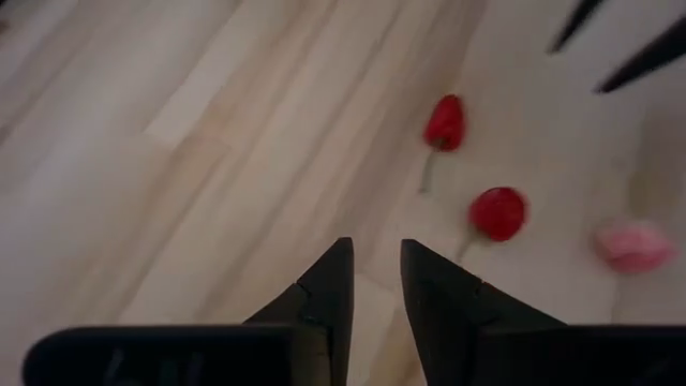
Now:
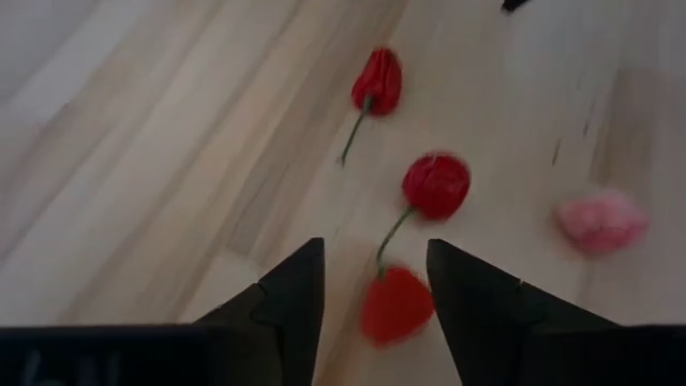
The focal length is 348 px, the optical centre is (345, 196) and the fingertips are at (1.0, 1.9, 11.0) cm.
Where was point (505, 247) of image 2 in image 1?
[553, 264]
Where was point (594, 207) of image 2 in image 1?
[628, 236]
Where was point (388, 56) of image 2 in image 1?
[455, 101]
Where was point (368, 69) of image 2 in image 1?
[437, 114]
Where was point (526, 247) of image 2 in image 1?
[570, 265]
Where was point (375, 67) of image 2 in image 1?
[446, 112]
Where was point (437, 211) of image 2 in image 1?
[499, 234]
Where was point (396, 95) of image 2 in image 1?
[462, 136]
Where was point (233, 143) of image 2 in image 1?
[327, 171]
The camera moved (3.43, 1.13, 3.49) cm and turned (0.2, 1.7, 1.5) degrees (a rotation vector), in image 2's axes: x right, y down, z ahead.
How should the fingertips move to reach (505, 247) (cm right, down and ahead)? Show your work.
In image 1: (553, 264)
Lens distortion: small
Without the rotation = (553, 264) rotated by (-0.2, -1.7, -1.5) degrees = (541, 259)
Disparity in x = 541 − 505 = 36 px
Pixels from centre = 541 − 345 = 196 px
Depth = (focal length × move right − pixels from centre × move ahead) ÷ disparity = (348 × 3.43 − 196 × 3.49) ÷ 36 = (1193.64 − 684.04) ÷ 36 = 509.6 ÷ 36 = 14.2 cm
Right of the camera = (x − centre x) × depth ÷ focal length = (505 − 345) × 14.2 ÷ 348 = 6.5 cm
Down from the camera = (y − centre y) × depth ÷ focal length = (247 − 196) × 14.2 ÷ 348 = 2.1 cm
From the fingertips = (right, down, depth) − fingertips = (6.5, 2.1, 14.2) − (1.0, 1.9, 11.0) = (5.5, 0.2, 3.2) cm
Between the fingers? no
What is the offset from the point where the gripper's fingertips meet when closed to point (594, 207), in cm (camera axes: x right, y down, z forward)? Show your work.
In image 1: (628, 236)
Lens distortion: small
Without the rotation = (628, 236) rotated by (-0.2, -1.7, -1.5) degrees = (612, 229)
Disparity in y = 229 − 207 = 22 px
Pixels from centre = 229 − 196 = 33 px
Depth = (focal length × move down − pixels from centre × move ahead) ÷ disparity = (348 × 1.13 − 33 × 3.49) ÷ 22 = (393.24 − 115.17) ÷ 22 = 278.07 ÷ 22 = 12.6 cm
Right of the camera = (x − centre x) × depth ÷ focal length = (594 − 345) × 12.6 ÷ 348 = 9.0 cm
Down from the camera = (y − centre y) × depth ÷ focal length = (207 − 196) × 12.6 ÷ 348 = 0.4 cm
From the fingertips = (right, down, depth) − fingertips = (9.0, 0.4, 12.6) − (1.0, 1.9, 11.0) = (8.0, -1.5, 1.6) cm
Between the fingers? no
